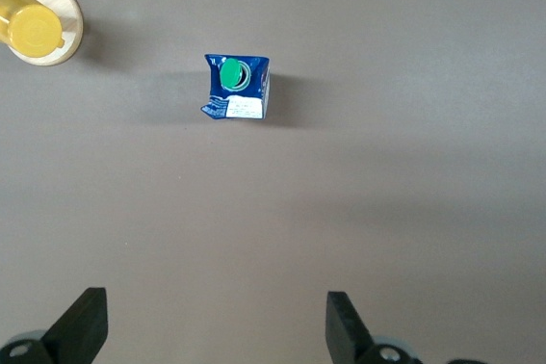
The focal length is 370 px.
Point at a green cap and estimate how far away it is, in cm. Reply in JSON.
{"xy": [230, 69], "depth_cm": 39.4}
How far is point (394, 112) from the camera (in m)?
0.586
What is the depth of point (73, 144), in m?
0.624
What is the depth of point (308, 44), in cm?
57.7
